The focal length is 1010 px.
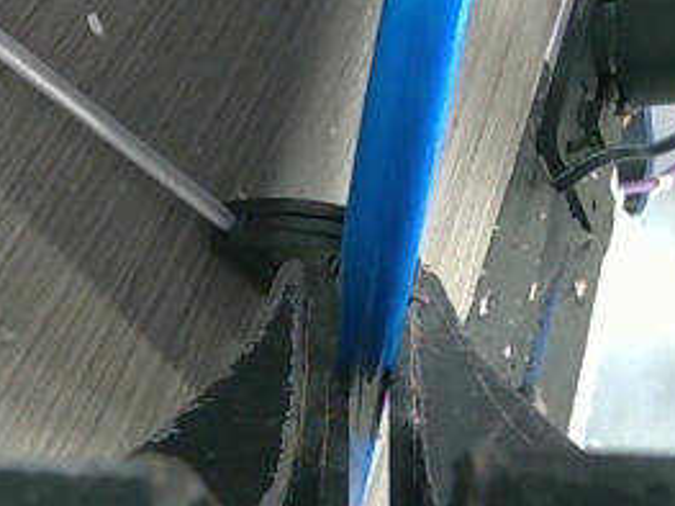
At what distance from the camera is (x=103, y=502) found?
35 mm

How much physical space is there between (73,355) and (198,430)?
138 millimetres

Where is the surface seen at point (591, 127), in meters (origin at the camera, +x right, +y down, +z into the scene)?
(0.120, -0.059, 0.467)

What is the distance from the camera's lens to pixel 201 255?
25.4cm

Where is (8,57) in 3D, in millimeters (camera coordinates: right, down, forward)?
(-67, -40, 205)

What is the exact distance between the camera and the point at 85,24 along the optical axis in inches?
8.74

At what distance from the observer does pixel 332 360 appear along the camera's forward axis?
0.351 ft

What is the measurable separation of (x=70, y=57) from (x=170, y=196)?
43mm

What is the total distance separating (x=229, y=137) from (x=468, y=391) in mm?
178

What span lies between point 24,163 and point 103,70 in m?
0.031

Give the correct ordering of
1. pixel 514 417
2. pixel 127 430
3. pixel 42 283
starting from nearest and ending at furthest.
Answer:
pixel 514 417
pixel 42 283
pixel 127 430

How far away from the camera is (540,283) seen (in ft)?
1.425

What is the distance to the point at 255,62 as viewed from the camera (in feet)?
0.895

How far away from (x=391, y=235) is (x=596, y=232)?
1.308 feet

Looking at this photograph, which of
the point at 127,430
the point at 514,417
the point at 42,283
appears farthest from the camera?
the point at 127,430

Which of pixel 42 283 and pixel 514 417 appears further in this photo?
pixel 42 283

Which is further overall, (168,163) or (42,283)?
(168,163)

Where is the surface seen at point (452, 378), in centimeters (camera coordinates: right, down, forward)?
(1.1, 1.2, 9.9)

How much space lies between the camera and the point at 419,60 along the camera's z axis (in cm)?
10.5

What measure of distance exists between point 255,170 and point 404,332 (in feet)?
0.539

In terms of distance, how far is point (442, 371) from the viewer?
10.0 cm

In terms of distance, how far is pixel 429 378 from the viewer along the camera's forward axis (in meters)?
0.099
